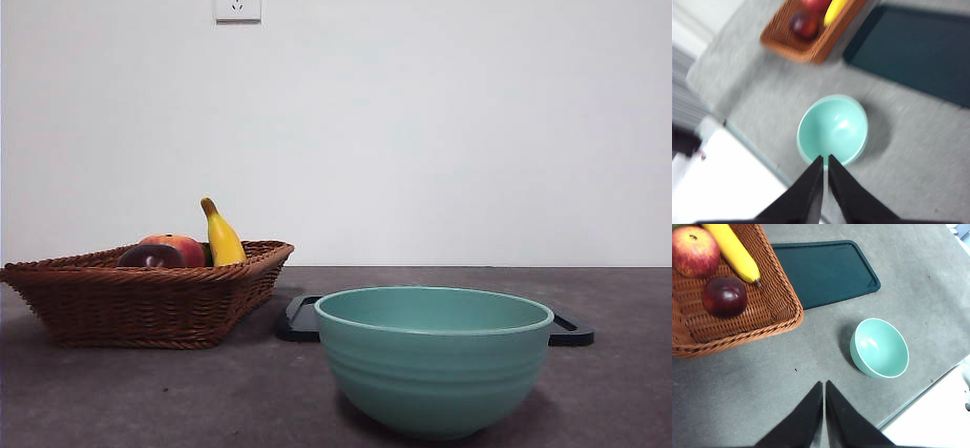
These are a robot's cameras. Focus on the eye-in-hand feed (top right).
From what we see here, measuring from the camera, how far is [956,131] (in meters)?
0.301

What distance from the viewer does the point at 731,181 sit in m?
0.447

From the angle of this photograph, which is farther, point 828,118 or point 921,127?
point 828,118

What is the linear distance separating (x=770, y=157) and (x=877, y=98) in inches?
9.49

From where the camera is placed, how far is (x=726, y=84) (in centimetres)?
59.5

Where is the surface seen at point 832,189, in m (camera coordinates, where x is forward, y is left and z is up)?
(0.099, -0.004, -0.037)

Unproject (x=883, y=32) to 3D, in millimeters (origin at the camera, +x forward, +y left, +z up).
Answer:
(422, -118, 157)

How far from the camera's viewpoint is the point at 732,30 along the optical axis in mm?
703

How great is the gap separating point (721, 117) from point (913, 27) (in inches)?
19.33

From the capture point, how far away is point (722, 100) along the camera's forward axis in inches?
22.59

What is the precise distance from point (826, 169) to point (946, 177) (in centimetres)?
17.9

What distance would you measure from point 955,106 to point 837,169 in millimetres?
287

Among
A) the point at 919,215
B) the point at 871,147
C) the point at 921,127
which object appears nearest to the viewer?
the point at 919,215

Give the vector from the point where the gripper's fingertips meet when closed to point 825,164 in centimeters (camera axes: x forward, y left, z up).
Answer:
(22.5, 0.1, -5.8)

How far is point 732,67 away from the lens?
615 mm

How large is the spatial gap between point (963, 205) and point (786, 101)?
1.182 feet

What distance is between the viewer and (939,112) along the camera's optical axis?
1.052 feet

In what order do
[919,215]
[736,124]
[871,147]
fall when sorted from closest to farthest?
1. [919,215]
2. [871,147]
3. [736,124]

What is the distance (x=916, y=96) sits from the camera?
1.133 feet

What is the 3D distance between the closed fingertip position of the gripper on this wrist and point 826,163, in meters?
0.233

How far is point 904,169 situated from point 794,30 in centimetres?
36.3

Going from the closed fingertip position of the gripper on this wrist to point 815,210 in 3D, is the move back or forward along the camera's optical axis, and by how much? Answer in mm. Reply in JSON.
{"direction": "back", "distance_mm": 33}

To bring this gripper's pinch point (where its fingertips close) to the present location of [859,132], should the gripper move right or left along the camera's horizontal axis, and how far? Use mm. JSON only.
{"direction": "right", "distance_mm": 57}

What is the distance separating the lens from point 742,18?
0.705 m

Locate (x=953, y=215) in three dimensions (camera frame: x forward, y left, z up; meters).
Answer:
(0.266, -0.162, -0.132)

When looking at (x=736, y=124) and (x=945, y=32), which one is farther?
(x=736, y=124)

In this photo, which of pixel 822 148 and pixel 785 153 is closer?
pixel 822 148
